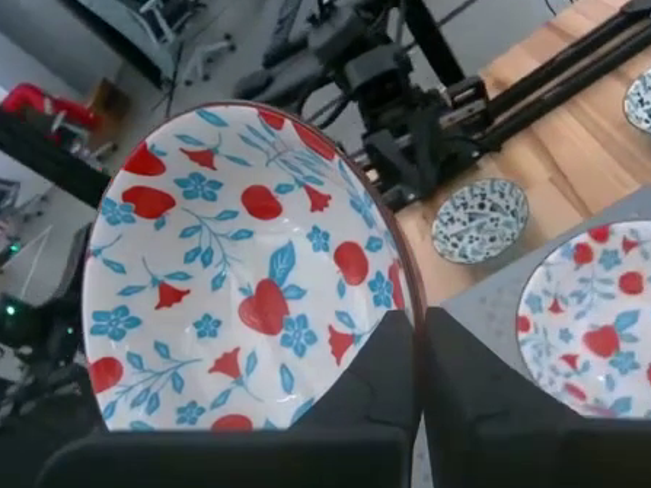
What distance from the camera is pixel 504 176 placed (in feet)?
2.024

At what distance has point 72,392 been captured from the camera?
660mm

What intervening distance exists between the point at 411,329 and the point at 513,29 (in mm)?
2599

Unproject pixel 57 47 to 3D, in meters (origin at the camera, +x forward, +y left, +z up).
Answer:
(5.005, 2.689, 1.987)

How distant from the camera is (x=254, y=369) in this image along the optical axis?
16.6cm

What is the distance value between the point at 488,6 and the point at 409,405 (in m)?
2.909

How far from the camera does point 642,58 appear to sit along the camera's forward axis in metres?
0.574

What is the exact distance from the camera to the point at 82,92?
5.261m

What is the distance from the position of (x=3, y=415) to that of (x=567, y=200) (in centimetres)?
77.4

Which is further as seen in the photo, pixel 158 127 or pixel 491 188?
pixel 491 188

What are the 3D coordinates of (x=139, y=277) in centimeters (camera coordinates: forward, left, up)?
(16.8, 6.3, -1.2)

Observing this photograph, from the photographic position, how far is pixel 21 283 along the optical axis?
14.494 feet

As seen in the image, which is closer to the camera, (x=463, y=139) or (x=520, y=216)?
(x=520, y=216)

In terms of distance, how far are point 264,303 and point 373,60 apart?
342 millimetres

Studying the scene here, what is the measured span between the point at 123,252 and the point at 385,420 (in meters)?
0.132

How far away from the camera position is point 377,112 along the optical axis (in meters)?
0.463

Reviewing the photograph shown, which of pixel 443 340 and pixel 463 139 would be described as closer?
pixel 443 340

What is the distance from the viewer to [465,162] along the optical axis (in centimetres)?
65.2

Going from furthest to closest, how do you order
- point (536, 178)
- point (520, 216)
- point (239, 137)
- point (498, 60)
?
point (498, 60)
point (536, 178)
point (520, 216)
point (239, 137)

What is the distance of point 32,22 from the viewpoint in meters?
4.847

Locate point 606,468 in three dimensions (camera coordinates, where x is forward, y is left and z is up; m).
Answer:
(0.034, -0.021, -0.017)

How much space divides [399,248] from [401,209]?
0.602 metres

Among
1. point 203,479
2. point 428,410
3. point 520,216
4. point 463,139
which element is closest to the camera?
point 203,479
